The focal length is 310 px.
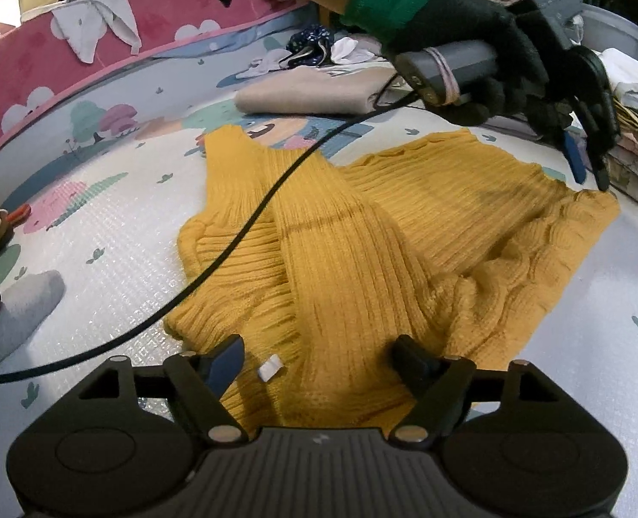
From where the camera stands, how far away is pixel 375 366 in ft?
0.470

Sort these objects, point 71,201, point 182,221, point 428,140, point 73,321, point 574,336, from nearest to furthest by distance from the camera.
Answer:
1. point 574,336
2. point 73,321
3. point 182,221
4. point 428,140
5. point 71,201

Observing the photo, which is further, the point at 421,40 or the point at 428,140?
the point at 428,140

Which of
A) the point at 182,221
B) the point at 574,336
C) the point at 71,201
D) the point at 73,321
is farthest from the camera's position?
the point at 71,201

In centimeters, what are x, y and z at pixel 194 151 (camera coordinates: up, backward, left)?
(16.7, -44.2, 19.3)

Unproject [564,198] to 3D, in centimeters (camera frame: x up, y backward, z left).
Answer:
(6.2, -23.8, -24.5)

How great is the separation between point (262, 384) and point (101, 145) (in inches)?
31.90

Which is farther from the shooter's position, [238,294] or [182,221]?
[182,221]

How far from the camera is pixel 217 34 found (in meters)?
0.829

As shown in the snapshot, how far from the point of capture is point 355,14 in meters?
0.169

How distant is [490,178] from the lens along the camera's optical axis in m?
0.274

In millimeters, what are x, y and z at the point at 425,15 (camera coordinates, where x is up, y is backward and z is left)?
(161, -152, -70)

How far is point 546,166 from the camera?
12.60 inches

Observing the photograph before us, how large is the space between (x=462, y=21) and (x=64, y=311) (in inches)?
15.59

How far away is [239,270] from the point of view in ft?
0.698

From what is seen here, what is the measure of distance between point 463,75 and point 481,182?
13.0 cm

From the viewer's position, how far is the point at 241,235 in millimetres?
235

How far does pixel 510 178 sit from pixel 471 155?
0.058m

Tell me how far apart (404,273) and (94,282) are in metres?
0.271

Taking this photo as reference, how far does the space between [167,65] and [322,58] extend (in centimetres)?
51.5

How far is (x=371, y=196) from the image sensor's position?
0.266 metres

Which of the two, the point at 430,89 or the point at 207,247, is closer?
the point at 430,89

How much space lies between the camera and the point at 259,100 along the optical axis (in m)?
0.506
